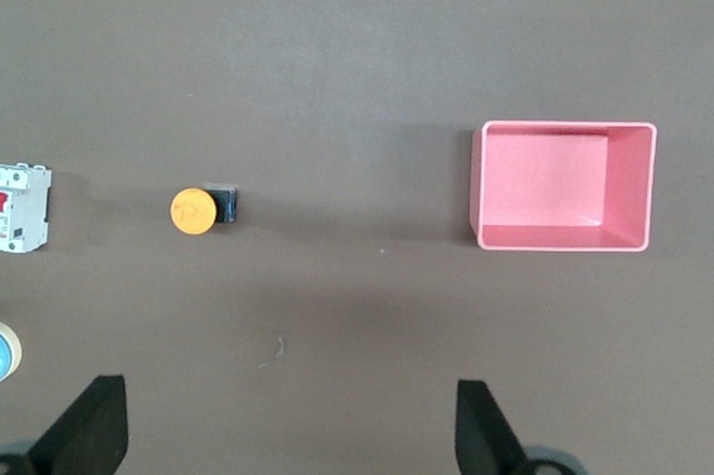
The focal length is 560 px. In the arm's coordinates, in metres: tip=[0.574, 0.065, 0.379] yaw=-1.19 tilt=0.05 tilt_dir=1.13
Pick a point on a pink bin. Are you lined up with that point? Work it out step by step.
Pink bin: pixel (557, 186)
Going straight down, the gripper lands at: (332, 219)
Offset right in the picture: about 0.216 m
Offset up in the picture: about 0.031 m
Picture right, in the arm's axes = (cos(yaw), sin(yaw)) = (cos(-1.19), sin(-1.19)) = (0.372, -0.928)
Picture up, in the arm's axes = (-sin(yaw), cos(yaw)) = (0.928, 0.372)
Move = offset right * picture right + offset up * picture up = 0.216 * (0.372, -0.928) + 0.031 * (0.928, 0.372) = (0.109, -0.189) m
New position = tip + move = (0.574, 0.065) + (0.109, -0.189) = (0.683, -0.124) m
Distance to move = sqrt(0.109^2 + (-0.189)^2) = 0.218 m
Lined up (within 0.02 m)? 0.218 >= 0.02, so no
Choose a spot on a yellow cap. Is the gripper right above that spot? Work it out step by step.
Yellow cap: pixel (192, 205)
Going straight down, the gripper lands at: (332, 219)
Offset right in the picture: about -0.113 m
Offset up in the picture: about 0.024 m
Picture right, in the arm's axes = (cos(yaw), sin(yaw)) = (cos(-1.19), sin(-1.19)) = (0.372, -0.928)
Picture up, in the arm's axes = (-sin(yaw), cos(yaw)) = (0.928, 0.372)
Move = offset right * picture right + offset up * picture up = -0.113 * (0.372, -0.928) + 0.024 * (0.928, 0.372) = (-0.020, 0.114) m
New position = tip + move = (0.574, 0.065) + (-0.020, 0.114) = (0.554, 0.179) m
Distance to move = sqrt((-0.020)^2 + 0.114^2) = 0.116 m
Lined up (within 0.02 m)? 0.116 >= 0.02, so no
